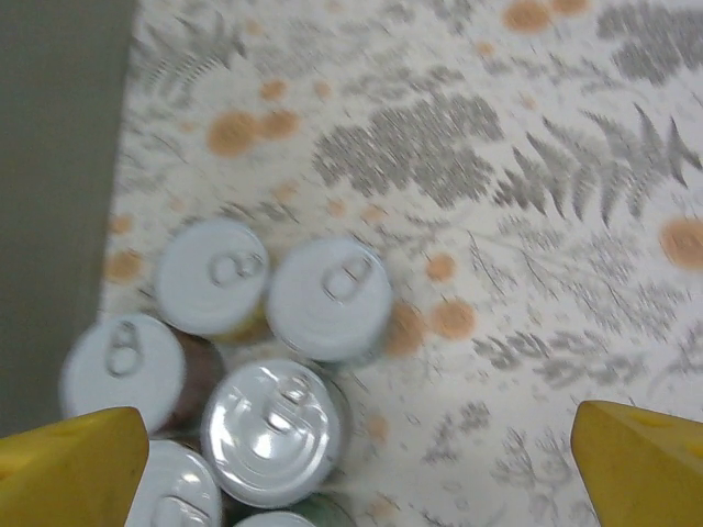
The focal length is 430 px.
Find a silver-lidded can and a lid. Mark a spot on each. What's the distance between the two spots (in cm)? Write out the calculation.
Silver-lidded can: at (177, 491), depth ≈ 22.3 cm
Lid: at (331, 296), depth ≈ 25.2 cm
Difference in the image plane ≈ 12.8 cm
Depth difference = 25.2 - 22.3 = 2.9 cm
Distance = √(difference in the image plane² + depth difference²) = √(12.8² + 2.9²) = 13.1 cm
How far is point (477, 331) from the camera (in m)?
0.29
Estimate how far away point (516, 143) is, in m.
0.34
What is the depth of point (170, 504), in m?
0.22
